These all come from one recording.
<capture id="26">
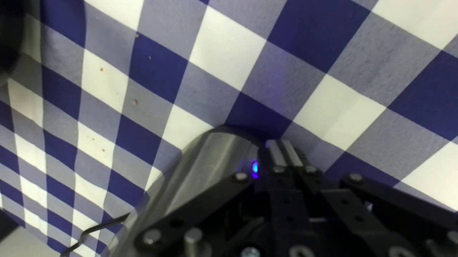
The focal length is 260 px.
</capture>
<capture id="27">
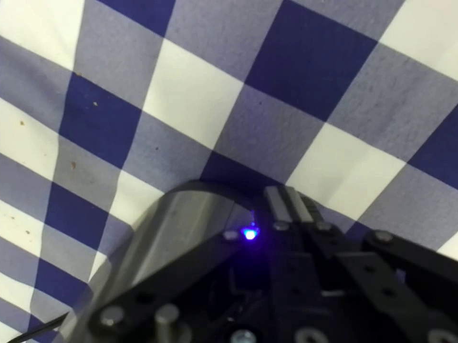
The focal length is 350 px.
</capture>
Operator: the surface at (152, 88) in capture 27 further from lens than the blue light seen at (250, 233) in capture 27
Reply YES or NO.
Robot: YES.
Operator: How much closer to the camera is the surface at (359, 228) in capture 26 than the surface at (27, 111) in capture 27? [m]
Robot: 0.123 m.
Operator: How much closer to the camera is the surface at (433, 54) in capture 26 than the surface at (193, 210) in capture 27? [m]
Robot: 0.042 m.
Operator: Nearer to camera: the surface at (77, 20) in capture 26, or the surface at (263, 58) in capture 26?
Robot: The surface at (263, 58) in capture 26.
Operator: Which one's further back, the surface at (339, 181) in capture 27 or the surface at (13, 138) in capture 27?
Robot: The surface at (13, 138) in capture 27.
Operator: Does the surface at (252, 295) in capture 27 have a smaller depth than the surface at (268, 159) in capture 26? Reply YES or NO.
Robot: YES.
